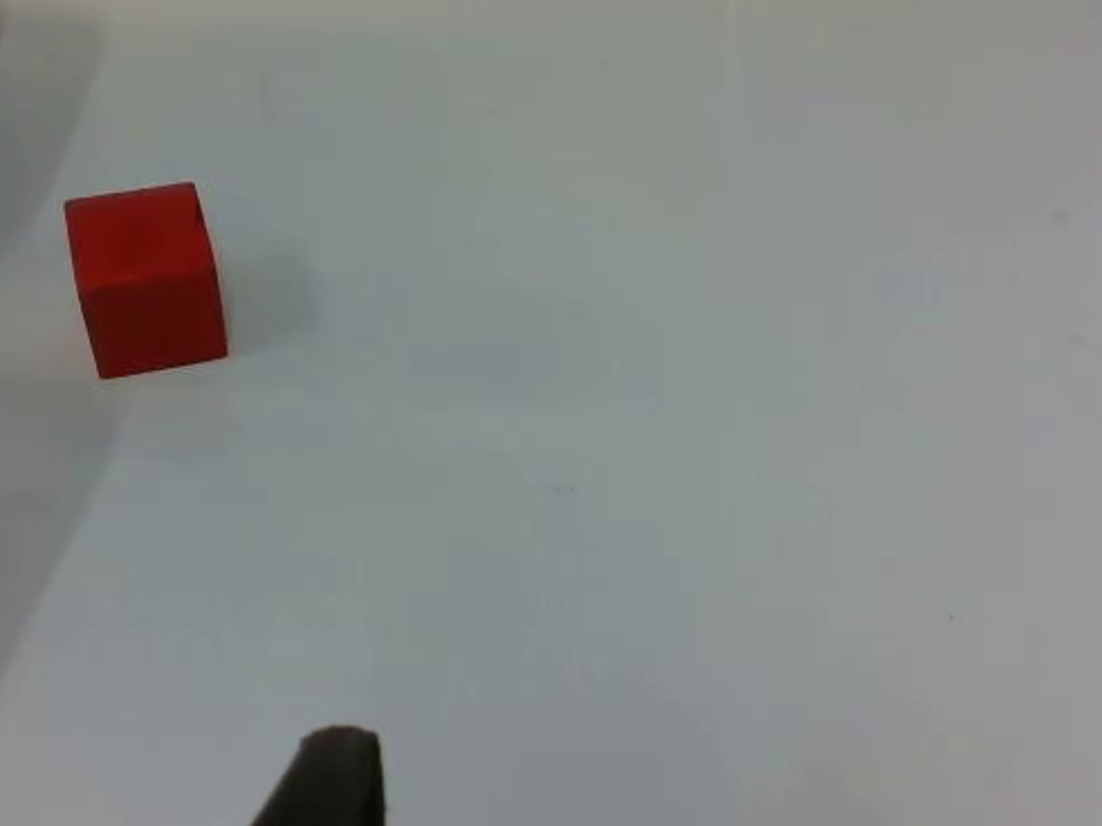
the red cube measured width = 49 millimeters.
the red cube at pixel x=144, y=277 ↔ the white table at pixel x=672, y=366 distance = 200 millimeters.
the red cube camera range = 487 millimeters.
